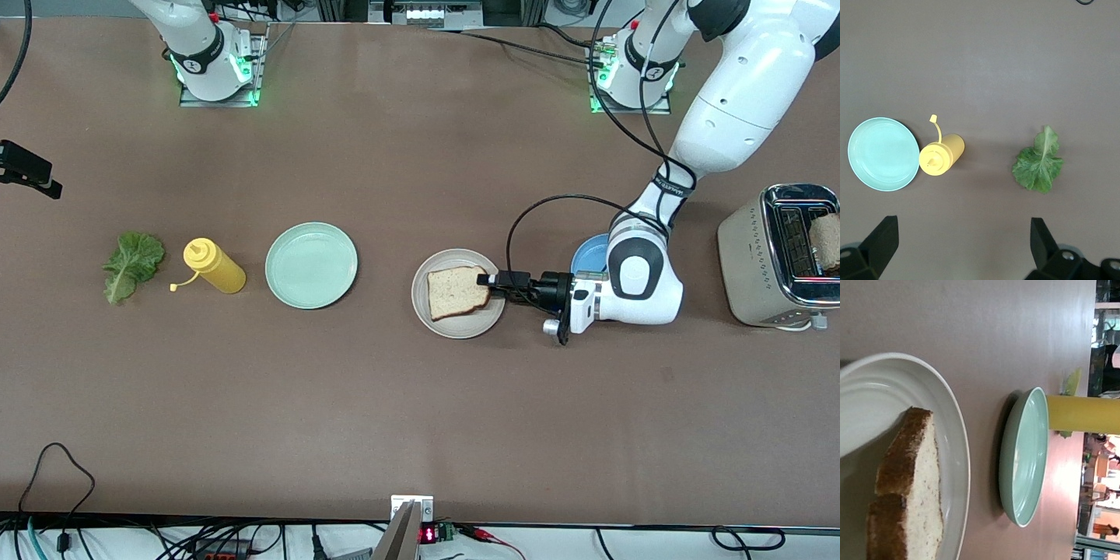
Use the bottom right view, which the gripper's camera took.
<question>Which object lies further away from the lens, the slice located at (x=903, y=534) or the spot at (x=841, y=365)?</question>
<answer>The spot at (x=841, y=365) is further.</answer>
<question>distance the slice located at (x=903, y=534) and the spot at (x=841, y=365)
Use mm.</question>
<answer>Around 107 mm.</answer>
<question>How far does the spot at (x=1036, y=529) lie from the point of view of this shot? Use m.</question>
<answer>That's 0.73 m.</answer>
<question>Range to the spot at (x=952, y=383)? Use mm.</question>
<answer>Its depth is about 326 mm.</answer>
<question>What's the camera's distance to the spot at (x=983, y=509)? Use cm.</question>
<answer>Its depth is about 42 cm.</answer>
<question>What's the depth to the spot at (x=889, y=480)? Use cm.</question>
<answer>Roughly 16 cm.</answer>
